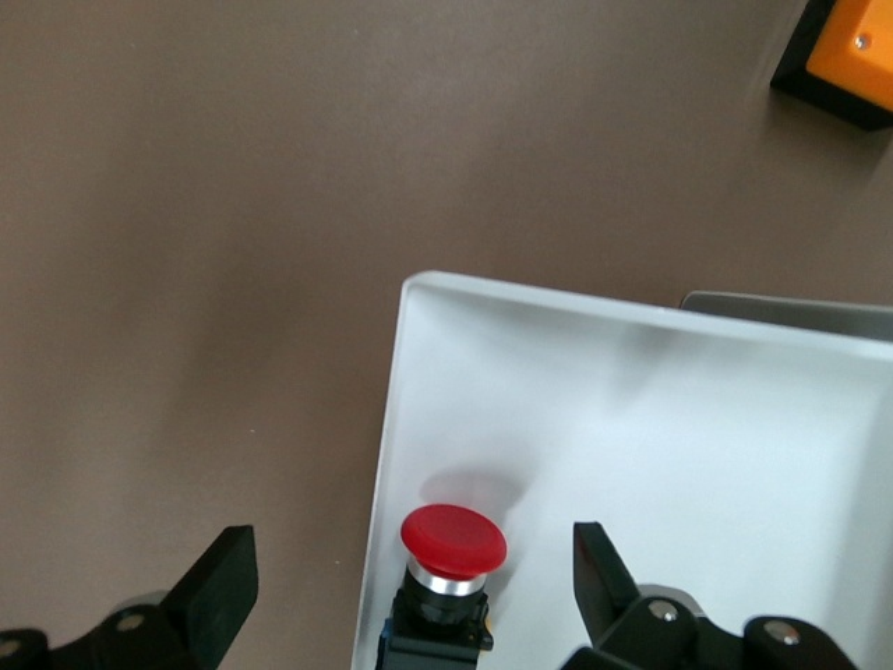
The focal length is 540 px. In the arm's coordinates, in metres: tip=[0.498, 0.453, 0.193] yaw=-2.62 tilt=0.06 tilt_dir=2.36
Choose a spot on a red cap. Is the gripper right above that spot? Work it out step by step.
Red cap: pixel (454, 540)
Going straight down, the gripper lands at: (418, 476)
Error right in the picture ≈ 0.013 m
Error up in the picture ≈ -0.016 m
Picture right, in the arm's axes = (cos(yaw), sin(yaw)) = (cos(-2.62), sin(-2.62)) = (-0.867, -0.498)
Picture up, in the arm's axes = (-sin(yaw), cos(yaw)) = (0.498, -0.867)
Move = error right × picture right + error up × picture up = 0.013 × (-0.867, -0.498) + (-0.016) × (0.498, -0.867) = (-0.019, 0.007) m
Goal = tip + move = (0.498, 0.453) + (-0.019, 0.007) = (0.479, 0.460) m
Distance to move = √((-0.019)² + 0.007²) = 0.02025 m
Lined up (within 0.02 m)? 0.02025 ≥ 0.02, so no
